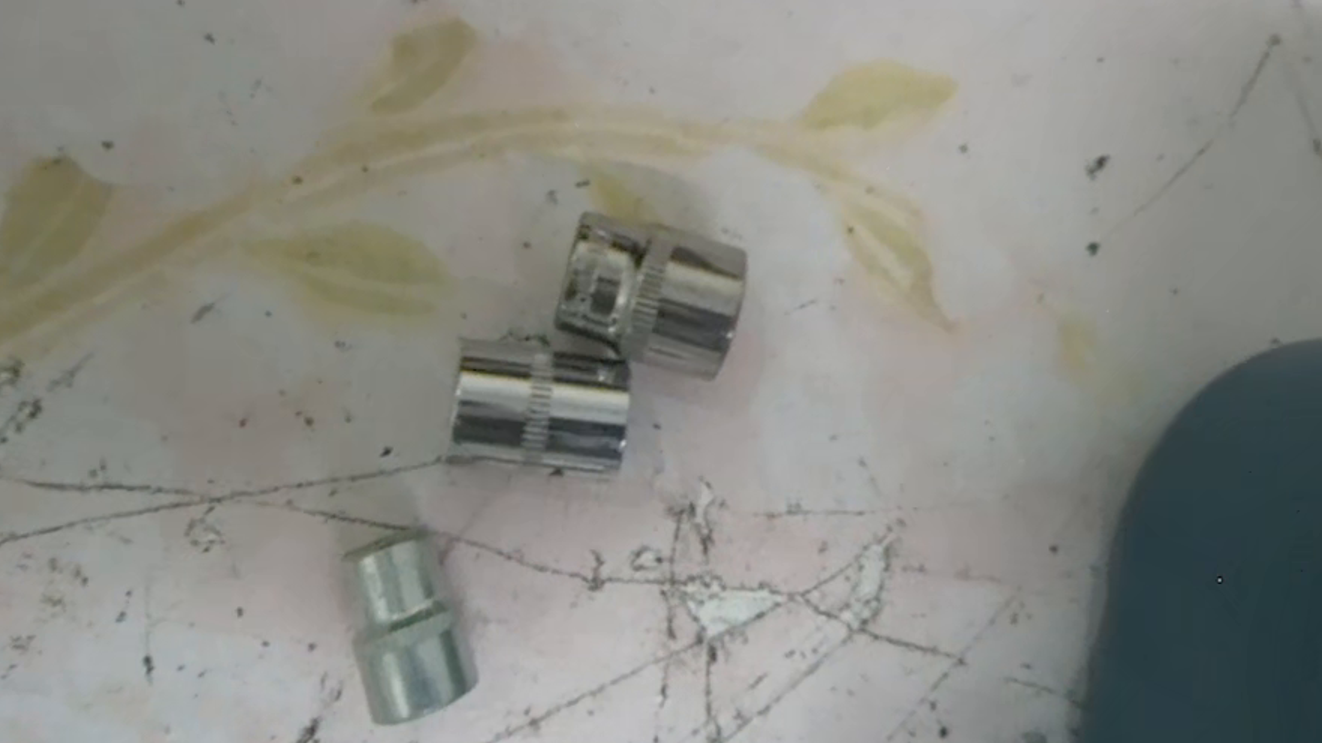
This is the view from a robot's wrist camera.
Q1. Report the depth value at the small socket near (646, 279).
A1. That's 146 mm.

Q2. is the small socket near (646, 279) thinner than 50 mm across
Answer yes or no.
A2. Yes

